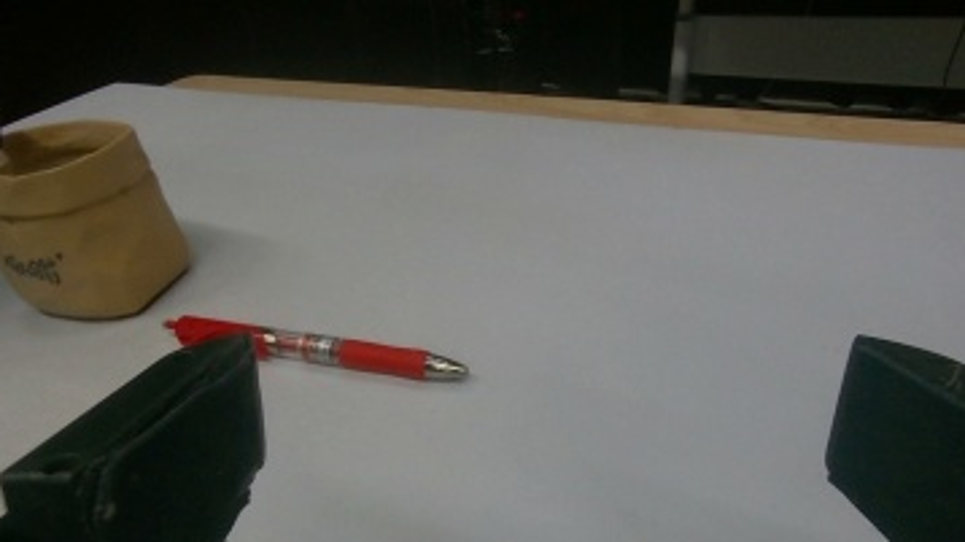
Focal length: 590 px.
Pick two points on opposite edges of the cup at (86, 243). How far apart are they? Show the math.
Physical size ~ 10.4 cm
Opposite edges: (32, 128), (121, 316)
Size in the image = sqrt((121 - 32)**2 + (316 - 128)**2) = 208 px
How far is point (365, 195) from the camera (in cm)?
37.0
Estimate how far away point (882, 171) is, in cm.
33.3
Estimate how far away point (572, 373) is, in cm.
23.3
